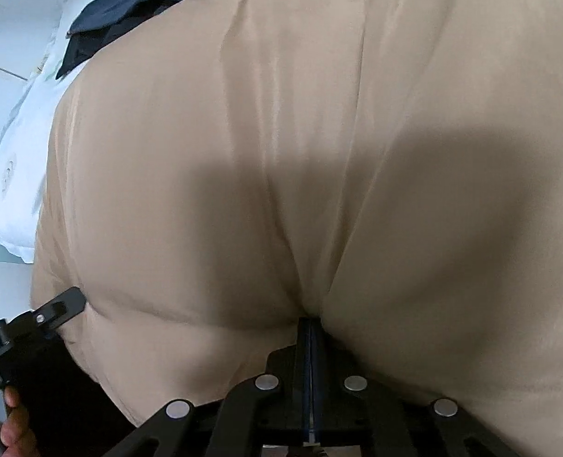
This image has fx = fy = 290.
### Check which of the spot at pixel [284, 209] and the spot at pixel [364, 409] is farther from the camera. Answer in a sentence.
Of the two, the spot at pixel [284, 209] and the spot at pixel [364, 409], the farther is the spot at pixel [284, 209].

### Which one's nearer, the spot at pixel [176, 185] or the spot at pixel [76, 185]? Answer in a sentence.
Between the spot at pixel [176, 185] and the spot at pixel [76, 185], the one closer to the camera is the spot at pixel [176, 185].

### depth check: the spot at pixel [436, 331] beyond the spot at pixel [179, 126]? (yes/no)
No

